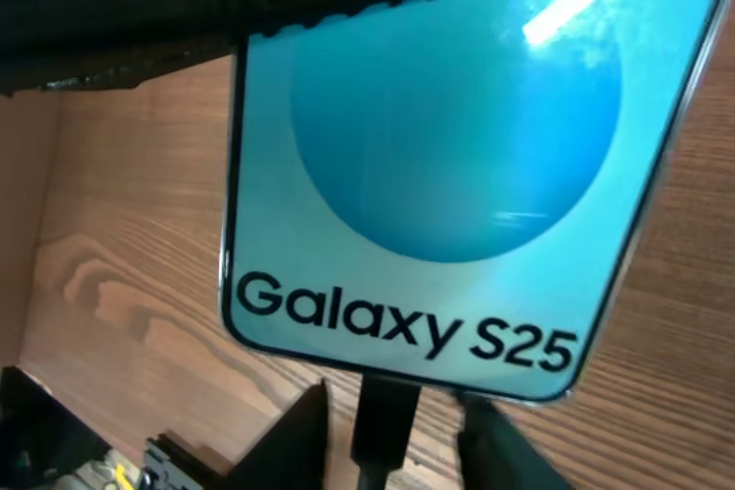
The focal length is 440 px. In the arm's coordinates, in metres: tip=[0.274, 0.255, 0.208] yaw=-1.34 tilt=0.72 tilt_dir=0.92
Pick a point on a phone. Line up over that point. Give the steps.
Phone: at (453, 124)
Going straight down, the gripper lands at: (396, 406)
Error right in the picture ≈ 0.024 m
Error up in the picture ≈ 0.051 m
Picture right, in the arm's axes = (cos(yaw), sin(yaw)) = (cos(-1.34), sin(-1.34)) = (0.229, -0.973)
Picture up, in the arm's axes = (-sin(yaw), cos(yaw)) = (0.973, 0.229)
Move = error right × picture right + error up × picture up = 0.024 × (0.229, -0.973) + 0.051 × (0.973, 0.229) = (0.055, -0.012) m
Goal = tip + move = (0.274, 0.255) + (0.055, -0.012) = (0.329, 0.243) m
Distance to move = √(0.055² + (-0.012)²) = 0.056 m
Already lined up (within 0.02 m)? 0.056 ≥ 0.02, so no
